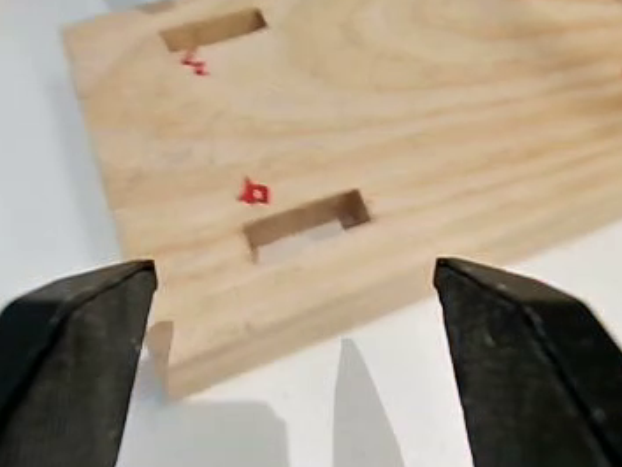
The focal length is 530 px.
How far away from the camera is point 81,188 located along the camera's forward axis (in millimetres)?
182

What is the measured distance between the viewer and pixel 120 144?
16.3cm

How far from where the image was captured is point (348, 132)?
0.165 meters

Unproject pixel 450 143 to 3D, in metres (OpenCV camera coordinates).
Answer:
(0.042, -0.027, 0.164)

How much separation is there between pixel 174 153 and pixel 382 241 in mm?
68

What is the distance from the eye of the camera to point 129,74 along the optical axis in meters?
0.178

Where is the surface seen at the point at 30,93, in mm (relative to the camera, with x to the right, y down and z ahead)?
(-109, -54, 206)

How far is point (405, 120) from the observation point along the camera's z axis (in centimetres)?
16.8

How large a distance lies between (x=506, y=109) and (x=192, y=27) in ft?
0.366

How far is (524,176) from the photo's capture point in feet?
0.521

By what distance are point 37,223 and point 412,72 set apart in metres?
0.134

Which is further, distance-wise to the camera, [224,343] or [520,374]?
[224,343]

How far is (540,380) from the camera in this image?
6.4 centimetres

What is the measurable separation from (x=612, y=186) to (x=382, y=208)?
6.9 centimetres

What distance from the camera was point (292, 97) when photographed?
17.2 cm

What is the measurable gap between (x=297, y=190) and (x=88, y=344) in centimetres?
8.9

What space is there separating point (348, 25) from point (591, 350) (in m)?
0.155

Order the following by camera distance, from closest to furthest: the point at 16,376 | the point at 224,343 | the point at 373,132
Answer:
the point at 16,376, the point at 224,343, the point at 373,132

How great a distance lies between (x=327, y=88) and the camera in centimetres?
17.4

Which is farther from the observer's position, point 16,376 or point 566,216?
point 566,216

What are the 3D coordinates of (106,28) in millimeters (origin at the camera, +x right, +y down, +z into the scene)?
(-74, -74, 191)

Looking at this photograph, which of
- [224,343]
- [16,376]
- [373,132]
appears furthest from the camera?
[373,132]
